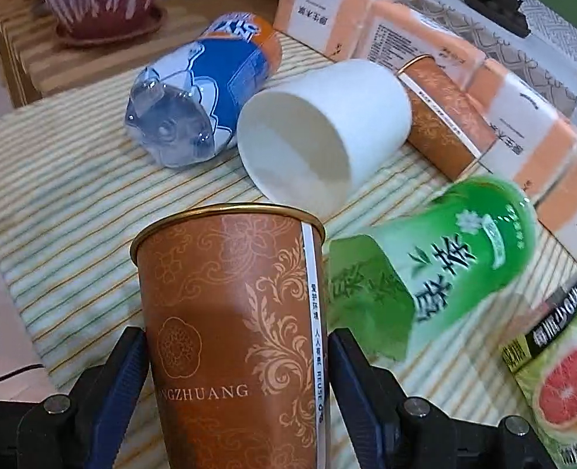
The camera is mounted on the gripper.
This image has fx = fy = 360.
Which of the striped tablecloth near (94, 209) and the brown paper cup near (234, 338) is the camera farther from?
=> the striped tablecloth
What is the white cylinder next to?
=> The white cylinder is next to the blue can.
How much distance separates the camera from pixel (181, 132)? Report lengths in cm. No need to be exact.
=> 18 centimeters
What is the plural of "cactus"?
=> Cacti or cactuses
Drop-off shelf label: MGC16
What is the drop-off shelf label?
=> The drop-off shelf label is MGC16.
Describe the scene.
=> Several drink containers are gathered on a striped surface, with a brown one upright between dark gripper fingers in front. Behind it are blue, white, green and brown containers lying on their sides. Orange and white packages are lined up at the back.
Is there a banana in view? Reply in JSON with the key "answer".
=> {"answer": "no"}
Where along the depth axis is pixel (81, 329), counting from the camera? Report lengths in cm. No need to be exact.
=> 14 centimeters
